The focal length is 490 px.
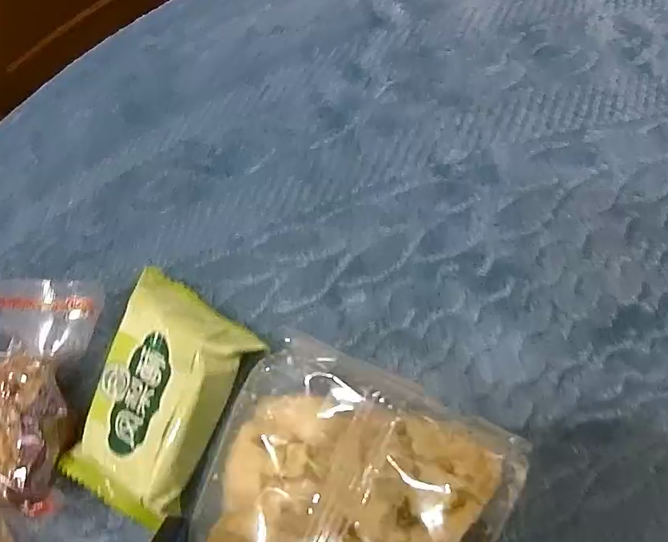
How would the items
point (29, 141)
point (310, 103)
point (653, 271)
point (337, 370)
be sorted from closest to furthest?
point (337, 370), point (653, 271), point (310, 103), point (29, 141)

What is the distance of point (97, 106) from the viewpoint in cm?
19.6

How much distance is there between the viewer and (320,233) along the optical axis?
0.15 meters

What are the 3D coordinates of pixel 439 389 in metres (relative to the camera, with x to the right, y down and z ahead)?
(0.028, 0.031, 0.124)

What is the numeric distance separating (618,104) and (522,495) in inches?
4.94

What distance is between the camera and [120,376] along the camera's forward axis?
0.13 m

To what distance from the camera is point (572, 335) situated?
0.12 m

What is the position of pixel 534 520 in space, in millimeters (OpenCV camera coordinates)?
(53, 62, 106)

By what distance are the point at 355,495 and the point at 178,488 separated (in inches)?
2.54

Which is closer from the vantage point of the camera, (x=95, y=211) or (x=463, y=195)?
(x=463, y=195)

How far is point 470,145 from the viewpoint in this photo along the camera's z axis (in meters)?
0.14

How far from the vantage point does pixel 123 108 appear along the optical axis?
0.621 feet

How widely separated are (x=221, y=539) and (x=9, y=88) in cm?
157.3

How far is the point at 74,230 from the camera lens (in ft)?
0.58

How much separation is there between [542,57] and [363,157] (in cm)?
7.4

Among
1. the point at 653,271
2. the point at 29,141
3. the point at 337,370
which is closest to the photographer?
the point at 337,370

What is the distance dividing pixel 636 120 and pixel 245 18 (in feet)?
0.50

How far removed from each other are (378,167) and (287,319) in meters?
0.05

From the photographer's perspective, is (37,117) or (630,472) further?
(37,117)

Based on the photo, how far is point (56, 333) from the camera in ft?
0.46

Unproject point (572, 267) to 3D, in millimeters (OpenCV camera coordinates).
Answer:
(65, -4, 124)

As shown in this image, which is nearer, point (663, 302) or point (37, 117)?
point (663, 302)

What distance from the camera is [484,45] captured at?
0.15m
